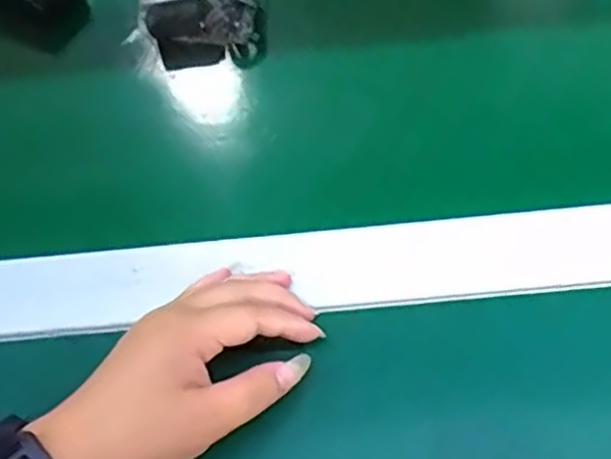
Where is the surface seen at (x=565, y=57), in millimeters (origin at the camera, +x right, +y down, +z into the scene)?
(256, -168, 660)

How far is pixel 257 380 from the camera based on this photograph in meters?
0.33

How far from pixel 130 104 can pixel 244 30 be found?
169mm

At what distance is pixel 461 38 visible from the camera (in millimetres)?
589

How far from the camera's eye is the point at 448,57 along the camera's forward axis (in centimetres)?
59.7

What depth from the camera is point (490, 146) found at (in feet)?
2.22

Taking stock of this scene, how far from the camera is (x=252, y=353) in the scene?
0.34 metres

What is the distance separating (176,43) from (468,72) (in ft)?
0.83

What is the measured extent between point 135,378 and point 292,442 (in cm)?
9.3

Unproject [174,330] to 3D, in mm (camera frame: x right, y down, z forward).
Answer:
(-58, 47, 321)

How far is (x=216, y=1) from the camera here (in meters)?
0.50

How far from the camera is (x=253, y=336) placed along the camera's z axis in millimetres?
334

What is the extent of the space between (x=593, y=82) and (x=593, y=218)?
1.258 feet

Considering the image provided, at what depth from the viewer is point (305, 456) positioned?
1.186ft

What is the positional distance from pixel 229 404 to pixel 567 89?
0.53 metres

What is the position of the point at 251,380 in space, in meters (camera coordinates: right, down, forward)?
(-0.024, 0.071, 0.325)

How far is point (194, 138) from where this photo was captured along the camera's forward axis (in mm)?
702

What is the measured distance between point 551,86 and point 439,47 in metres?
0.15
